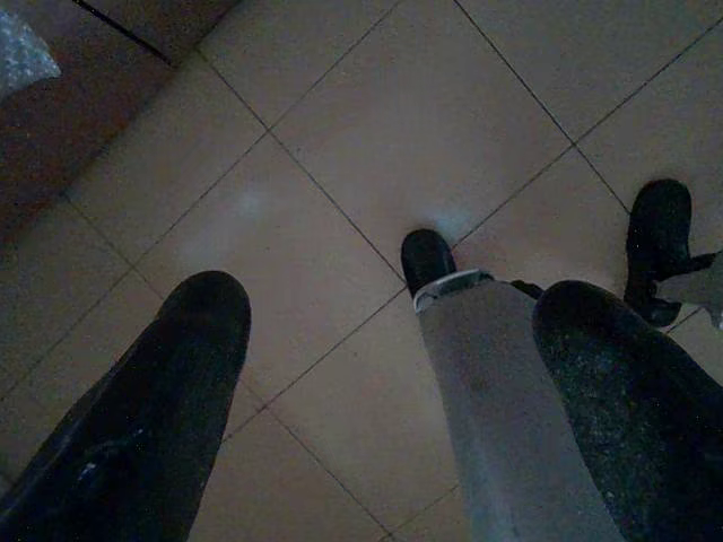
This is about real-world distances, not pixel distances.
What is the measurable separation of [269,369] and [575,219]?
49.5 centimetres

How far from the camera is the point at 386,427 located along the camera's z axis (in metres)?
0.70

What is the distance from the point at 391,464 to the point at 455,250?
0.35 m

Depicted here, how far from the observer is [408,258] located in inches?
25.24

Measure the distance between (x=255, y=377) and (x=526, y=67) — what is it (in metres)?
0.58

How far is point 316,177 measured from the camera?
2.088ft

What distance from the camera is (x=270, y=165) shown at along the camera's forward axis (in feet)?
2.09

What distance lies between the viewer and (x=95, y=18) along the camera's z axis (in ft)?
1.37

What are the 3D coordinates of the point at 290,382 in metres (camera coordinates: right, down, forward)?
(-0.115, 0.170, 0.698)

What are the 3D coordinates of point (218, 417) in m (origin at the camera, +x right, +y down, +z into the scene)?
(-0.026, 0.026, 0.081)

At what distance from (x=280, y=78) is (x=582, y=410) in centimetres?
61.7

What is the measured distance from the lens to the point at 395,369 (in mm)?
681

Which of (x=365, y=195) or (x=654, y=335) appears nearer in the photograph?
(x=654, y=335)

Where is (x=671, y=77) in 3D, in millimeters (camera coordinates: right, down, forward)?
(390, -248, 578)

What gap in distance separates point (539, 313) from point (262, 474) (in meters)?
0.74

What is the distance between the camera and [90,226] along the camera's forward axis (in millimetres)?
668

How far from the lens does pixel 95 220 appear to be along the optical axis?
2.184 feet

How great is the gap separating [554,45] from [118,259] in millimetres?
676

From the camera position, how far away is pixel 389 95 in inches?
23.82

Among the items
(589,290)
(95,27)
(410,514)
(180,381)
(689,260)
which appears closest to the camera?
(180,381)

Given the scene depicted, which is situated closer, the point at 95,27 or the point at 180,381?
the point at 180,381

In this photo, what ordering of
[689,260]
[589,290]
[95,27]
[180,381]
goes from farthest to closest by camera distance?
[689,260] > [95,27] > [589,290] > [180,381]

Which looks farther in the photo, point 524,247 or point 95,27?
point 524,247
